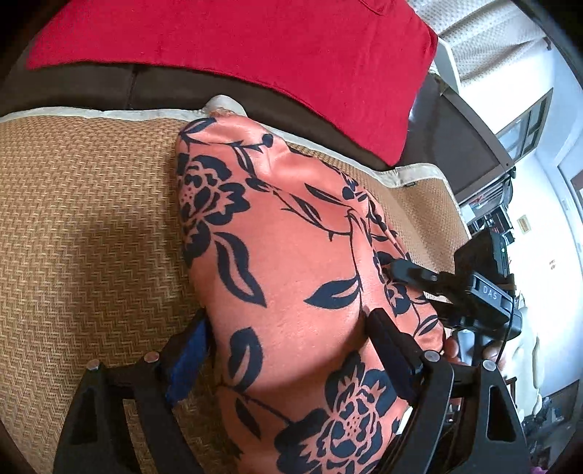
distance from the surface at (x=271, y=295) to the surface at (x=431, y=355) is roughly 7 cm
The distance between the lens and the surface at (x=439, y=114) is 66 cm.
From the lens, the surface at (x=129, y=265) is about 12 cm away.
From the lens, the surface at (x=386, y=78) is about 38 cm away.
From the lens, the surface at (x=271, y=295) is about 10 cm away.
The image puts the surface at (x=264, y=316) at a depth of 9 cm.
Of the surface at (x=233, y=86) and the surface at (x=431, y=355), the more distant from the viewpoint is the surface at (x=233, y=86).
